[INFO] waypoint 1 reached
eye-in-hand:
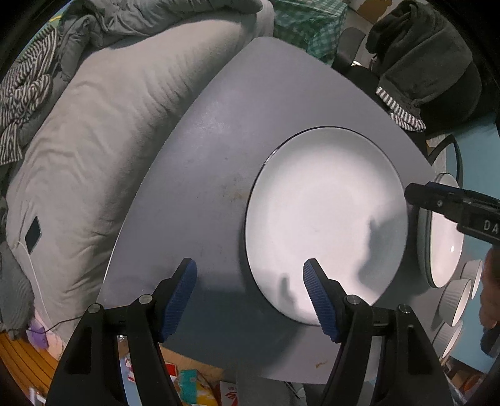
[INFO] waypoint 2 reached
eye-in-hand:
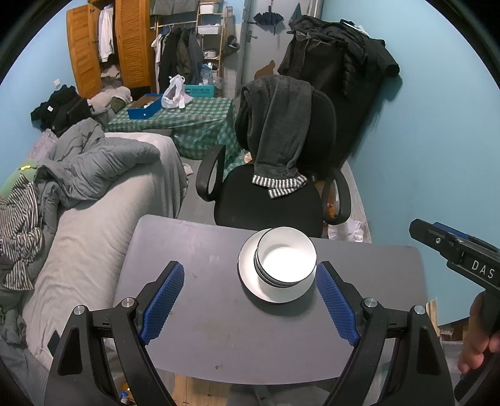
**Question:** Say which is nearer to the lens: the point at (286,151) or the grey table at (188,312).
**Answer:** the grey table at (188,312)

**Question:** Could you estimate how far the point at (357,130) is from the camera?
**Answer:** approximately 970 millimetres

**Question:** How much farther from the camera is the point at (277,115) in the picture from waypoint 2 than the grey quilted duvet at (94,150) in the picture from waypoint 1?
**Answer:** 381 millimetres

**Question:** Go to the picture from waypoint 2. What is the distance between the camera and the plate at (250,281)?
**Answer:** approximately 371 millimetres

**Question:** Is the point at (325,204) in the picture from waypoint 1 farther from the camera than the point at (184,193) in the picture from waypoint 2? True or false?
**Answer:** false

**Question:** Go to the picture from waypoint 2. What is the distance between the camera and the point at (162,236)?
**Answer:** approximately 451 millimetres

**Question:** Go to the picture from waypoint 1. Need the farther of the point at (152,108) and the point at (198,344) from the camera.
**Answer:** the point at (152,108)

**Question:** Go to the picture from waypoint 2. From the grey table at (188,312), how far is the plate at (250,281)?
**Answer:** approximately 158 millimetres

